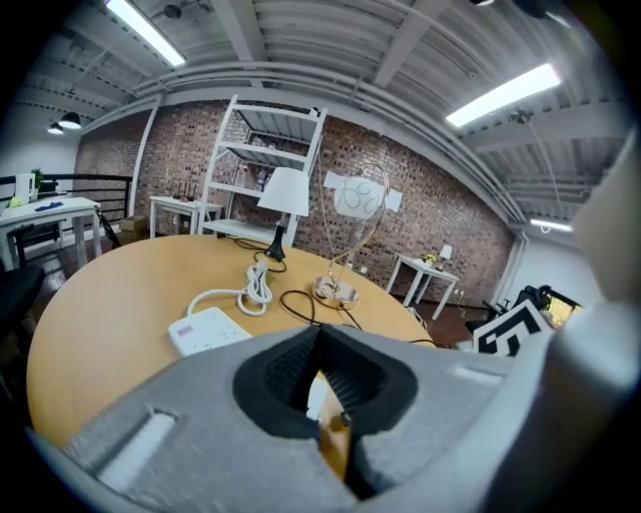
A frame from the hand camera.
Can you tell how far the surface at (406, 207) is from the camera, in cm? About 207.9 centimeters from the camera.
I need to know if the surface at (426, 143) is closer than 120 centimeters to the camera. no
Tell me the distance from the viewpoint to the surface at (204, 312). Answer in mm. Depth: 203 millimeters.
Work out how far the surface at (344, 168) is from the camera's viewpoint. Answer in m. That's 1.871 meters.
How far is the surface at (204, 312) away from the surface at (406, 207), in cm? It comes to 253.6 centimeters.
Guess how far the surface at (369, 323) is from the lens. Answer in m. The depth is 0.358 meters.
